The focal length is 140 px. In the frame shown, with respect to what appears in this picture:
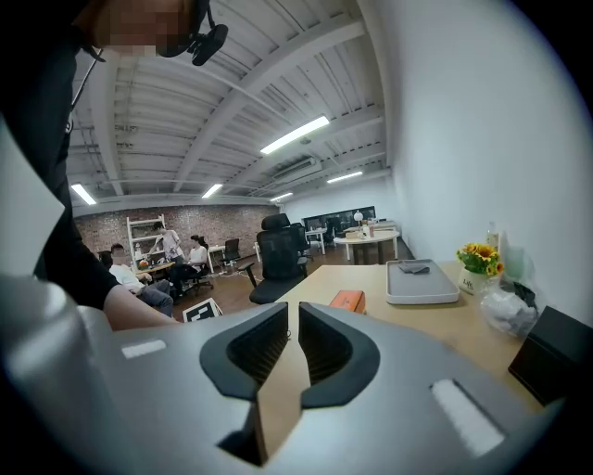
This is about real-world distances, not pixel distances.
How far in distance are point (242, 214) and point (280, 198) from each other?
5.902ft

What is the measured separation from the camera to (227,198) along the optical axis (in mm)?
4938

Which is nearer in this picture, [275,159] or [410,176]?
[410,176]

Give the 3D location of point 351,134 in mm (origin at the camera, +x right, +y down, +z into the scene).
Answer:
(1317, -2414, 2831)

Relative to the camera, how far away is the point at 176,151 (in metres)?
2.138

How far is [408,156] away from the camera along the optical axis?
1.686 meters

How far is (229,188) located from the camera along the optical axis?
14.695ft

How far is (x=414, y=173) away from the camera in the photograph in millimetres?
1597

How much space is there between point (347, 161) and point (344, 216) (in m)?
1.931

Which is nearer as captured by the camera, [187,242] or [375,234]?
[375,234]

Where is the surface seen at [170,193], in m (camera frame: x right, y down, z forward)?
(-3.744, -1.245, 3.250)

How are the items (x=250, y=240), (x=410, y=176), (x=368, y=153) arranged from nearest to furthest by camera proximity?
(x=410, y=176)
(x=368, y=153)
(x=250, y=240)

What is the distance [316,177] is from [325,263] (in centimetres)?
321.0

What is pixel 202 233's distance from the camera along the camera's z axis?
446.0cm

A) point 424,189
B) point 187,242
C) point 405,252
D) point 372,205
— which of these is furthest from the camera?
point 372,205

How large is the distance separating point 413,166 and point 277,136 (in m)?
2.591

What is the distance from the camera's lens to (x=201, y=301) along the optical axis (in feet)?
7.332

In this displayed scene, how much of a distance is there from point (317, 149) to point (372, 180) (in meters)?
2.517

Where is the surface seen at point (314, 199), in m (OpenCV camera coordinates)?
(0.669, -1.337, 5.185)

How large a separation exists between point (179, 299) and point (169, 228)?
8.170 feet

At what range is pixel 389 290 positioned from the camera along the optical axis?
0.468m

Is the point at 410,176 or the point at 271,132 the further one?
the point at 271,132

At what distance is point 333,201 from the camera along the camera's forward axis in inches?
198.69
